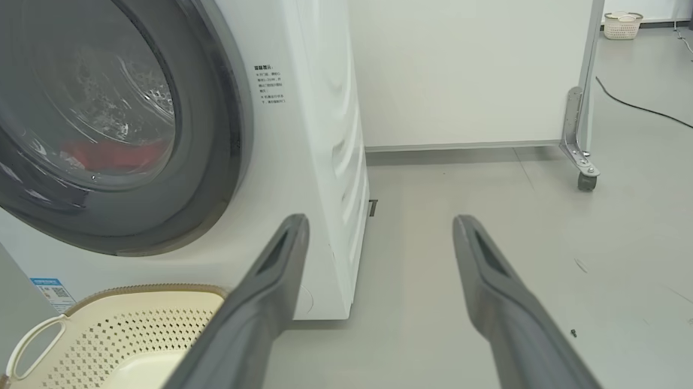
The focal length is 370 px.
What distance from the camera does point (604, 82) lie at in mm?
1387

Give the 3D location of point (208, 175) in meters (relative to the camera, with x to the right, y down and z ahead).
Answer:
(-0.155, -0.022, 0.422)

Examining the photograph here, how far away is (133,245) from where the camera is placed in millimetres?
491

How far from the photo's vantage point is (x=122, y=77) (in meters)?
0.453

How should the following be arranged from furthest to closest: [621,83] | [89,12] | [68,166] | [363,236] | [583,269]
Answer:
1. [621,83]
2. [363,236]
3. [583,269]
4. [68,166]
5. [89,12]

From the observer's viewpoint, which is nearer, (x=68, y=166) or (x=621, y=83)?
(x=68, y=166)

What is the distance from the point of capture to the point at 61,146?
505 mm

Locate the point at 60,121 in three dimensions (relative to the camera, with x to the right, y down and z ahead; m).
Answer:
(-0.383, -0.098, 0.501)

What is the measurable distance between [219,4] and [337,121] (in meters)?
0.235

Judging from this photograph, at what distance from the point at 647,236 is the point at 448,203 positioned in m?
0.391

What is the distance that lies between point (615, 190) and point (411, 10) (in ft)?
2.022

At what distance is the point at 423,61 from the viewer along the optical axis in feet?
2.799

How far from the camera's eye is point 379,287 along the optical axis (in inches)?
26.21

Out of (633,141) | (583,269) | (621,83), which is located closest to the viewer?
(583,269)

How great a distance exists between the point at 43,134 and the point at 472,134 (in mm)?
850

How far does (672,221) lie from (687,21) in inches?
81.52

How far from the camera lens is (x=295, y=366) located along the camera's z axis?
0.556 m

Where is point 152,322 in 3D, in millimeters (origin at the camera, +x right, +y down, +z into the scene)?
(-294, 195, 574)

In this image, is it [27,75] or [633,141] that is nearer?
[27,75]

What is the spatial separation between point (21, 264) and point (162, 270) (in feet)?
0.833

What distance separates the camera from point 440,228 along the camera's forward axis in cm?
78.7

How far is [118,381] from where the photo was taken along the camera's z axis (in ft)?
1.853

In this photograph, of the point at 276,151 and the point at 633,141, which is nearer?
the point at 276,151
